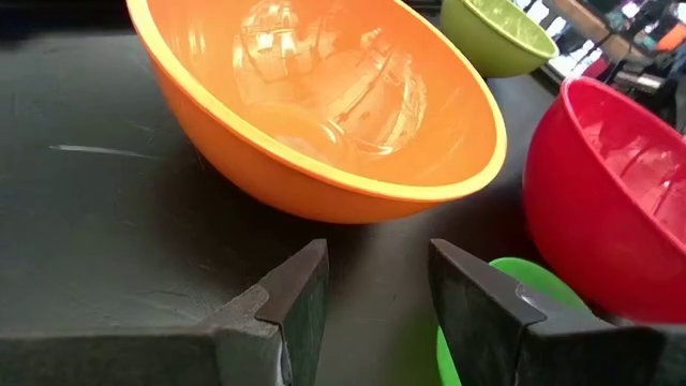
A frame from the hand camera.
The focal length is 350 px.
[INFO] range to the red bowl at (611, 232) from gripper tips: 20 centimeters.
[INFO] the orange bowl at (334, 106) alignment move from the gripper's centerline: Left: 2 centimeters, then up: 3 centimeters.
[INFO] the orange bowl at (334, 106) distance along gripper axis: 19 centimeters.
